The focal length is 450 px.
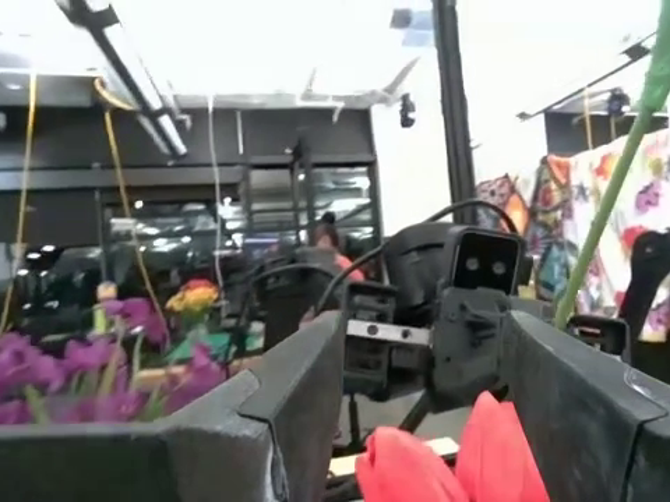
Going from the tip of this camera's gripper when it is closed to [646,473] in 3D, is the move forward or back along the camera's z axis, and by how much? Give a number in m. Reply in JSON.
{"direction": "back", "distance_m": 0.055}

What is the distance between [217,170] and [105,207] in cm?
104.4

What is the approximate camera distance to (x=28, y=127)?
165.52 inches

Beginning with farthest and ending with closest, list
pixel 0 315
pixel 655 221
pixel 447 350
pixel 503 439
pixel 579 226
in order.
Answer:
pixel 0 315
pixel 579 226
pixel 655 221
pixel 447 350
pixel 503 439

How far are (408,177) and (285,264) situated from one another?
4.61 metres

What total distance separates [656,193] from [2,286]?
4.62m

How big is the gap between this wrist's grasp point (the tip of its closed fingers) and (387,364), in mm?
155

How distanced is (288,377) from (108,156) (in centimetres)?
478.5

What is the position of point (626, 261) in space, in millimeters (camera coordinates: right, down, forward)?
(1609, 57, 2335)

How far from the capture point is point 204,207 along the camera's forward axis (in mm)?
4525

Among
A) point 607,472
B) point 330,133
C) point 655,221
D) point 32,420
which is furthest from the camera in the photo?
point 330,133

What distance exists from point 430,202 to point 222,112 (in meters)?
2.38

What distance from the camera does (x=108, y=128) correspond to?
4338 mm

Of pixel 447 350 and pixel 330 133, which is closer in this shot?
pixel 447 350

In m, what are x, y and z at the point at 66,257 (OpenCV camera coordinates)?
(-2.315, 0.056, 4.154)

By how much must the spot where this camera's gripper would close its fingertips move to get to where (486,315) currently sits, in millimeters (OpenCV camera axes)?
(62, 16, 134)

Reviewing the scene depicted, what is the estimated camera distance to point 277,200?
4727 mm

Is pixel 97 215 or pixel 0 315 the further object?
pixel 97 215

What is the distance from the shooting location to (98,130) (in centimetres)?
430.6

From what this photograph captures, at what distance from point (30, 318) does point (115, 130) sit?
1.77 meters

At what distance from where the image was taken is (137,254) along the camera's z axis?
4.35 metres

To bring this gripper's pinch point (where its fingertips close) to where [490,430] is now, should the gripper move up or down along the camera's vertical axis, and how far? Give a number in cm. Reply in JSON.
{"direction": "down", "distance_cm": 4.7}

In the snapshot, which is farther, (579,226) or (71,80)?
(71,80)

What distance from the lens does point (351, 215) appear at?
16.986 ft

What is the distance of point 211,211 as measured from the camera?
14.893 ft

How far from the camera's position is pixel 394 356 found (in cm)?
25.8

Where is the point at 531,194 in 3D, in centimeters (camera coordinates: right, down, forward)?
(135.2, -39.0, 299.0)
